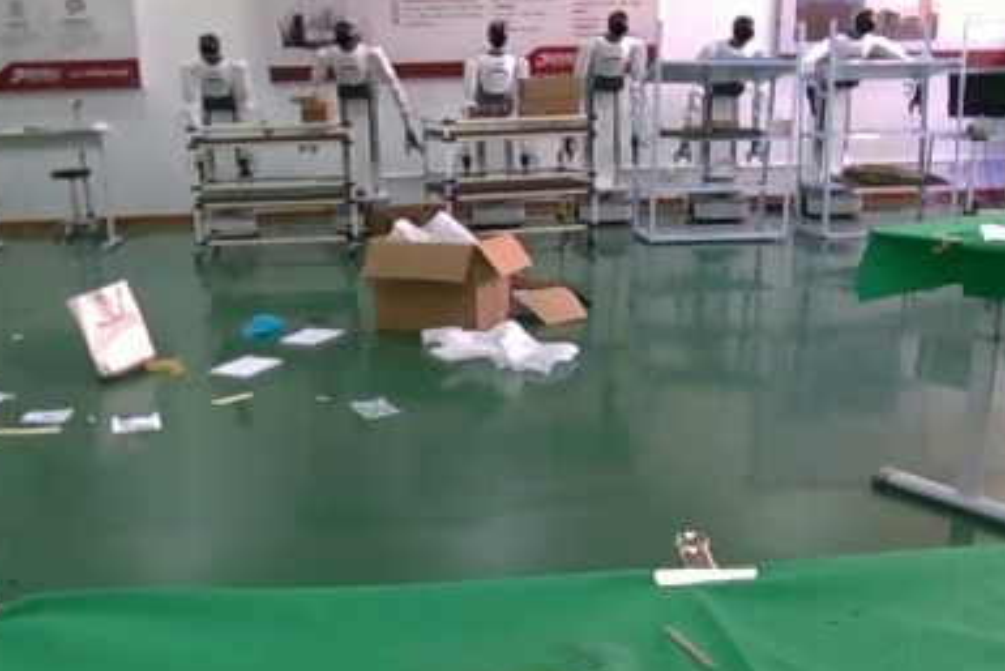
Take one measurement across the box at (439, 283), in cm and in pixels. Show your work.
Real size ~ 61.7 cm
Edges: (371, 283), (507, 283)
Size in the image = 507 - 371 = 136 px
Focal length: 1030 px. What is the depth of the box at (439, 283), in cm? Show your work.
Distance from the camera = focal length * real size / size in the image = 1030 * 61.7 / 136 = 467.3 cm
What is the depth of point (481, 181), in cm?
709.6
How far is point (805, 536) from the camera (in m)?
2.53
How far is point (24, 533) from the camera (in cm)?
263.2
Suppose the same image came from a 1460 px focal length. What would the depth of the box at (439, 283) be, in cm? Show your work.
Distance from the camera = focal length * real size / size in the image = 1460 * 61.7 / 136 = 662.4 cm
